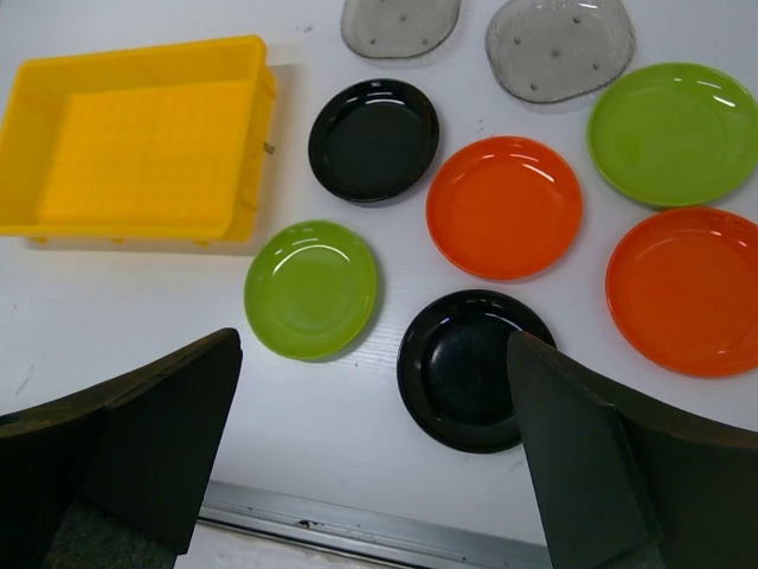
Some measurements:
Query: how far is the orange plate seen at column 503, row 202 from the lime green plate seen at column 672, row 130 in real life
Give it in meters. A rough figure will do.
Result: Roughly 0.17 meters.
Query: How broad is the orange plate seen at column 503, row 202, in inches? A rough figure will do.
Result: Roughly 6 inches.
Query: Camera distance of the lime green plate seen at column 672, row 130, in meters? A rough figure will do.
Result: Roughly 0.45 meters.
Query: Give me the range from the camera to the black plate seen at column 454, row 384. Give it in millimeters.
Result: Roughly 445 millimeters.
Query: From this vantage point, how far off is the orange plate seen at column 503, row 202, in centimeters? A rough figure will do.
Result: Roughly 48 centimeters.
